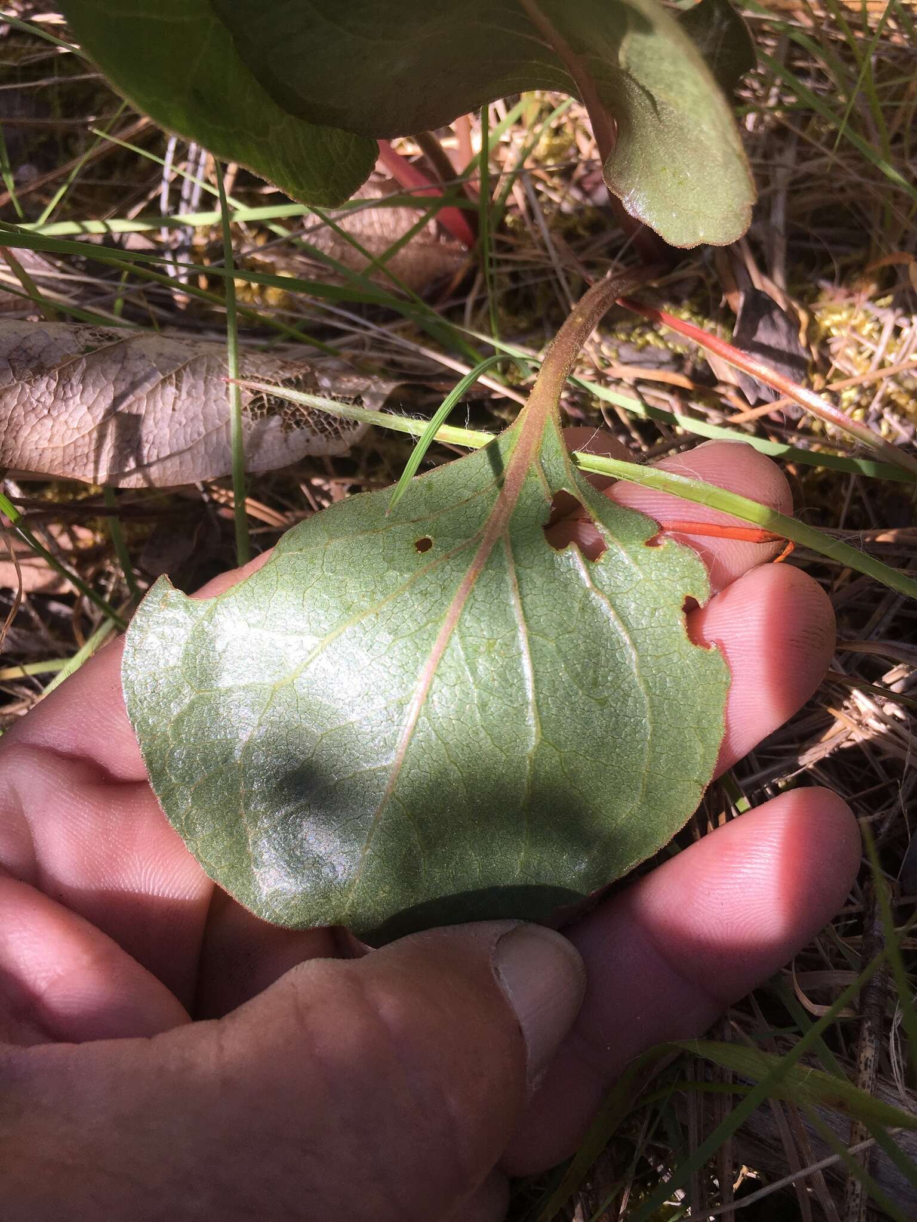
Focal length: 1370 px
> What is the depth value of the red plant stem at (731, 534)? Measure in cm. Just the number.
18.7
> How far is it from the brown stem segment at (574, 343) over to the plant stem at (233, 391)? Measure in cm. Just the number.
5.1
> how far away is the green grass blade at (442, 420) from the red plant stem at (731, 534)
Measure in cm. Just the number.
4.3
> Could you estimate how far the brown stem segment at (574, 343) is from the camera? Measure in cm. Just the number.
18.8
